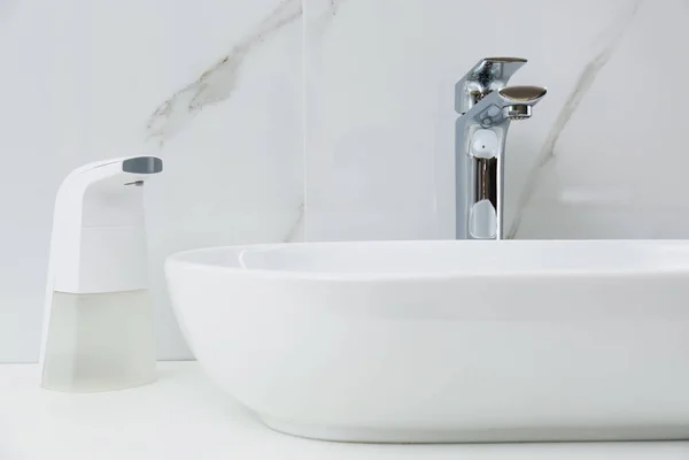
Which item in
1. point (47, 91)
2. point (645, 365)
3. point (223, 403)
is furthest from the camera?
point (47, 91)

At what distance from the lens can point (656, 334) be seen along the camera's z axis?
1.30ft

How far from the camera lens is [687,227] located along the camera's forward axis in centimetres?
82

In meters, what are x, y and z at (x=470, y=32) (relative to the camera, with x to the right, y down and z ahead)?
(0.14, -0.22, 0.80)

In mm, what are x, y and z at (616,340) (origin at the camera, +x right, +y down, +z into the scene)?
(147, 60, 395)

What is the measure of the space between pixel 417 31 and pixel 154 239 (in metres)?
0.36

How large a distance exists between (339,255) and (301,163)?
0.13m

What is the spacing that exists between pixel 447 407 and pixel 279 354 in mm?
100

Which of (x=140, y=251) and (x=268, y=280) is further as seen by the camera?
(x=140, y=251)

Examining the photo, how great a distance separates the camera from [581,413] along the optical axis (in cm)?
42

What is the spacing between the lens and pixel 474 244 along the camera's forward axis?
707 millimetres

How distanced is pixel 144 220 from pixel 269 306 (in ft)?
0.89

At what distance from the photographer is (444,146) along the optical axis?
0.80 m

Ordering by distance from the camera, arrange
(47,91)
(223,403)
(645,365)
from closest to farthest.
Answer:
(645,365), (223,403), (47,91)

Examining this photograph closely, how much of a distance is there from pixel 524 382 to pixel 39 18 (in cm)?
61

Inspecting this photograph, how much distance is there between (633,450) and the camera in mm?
444

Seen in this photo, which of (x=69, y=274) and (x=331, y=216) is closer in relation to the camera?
(x=69, y=274)

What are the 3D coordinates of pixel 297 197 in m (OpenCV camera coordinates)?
(-0.05, -0.04, 0.78)

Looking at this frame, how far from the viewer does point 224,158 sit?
773 millimetres

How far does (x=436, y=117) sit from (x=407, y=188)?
0.08 metres

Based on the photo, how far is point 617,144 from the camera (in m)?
0.82

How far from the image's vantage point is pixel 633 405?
1.38 ft

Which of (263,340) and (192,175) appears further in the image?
(192,175)
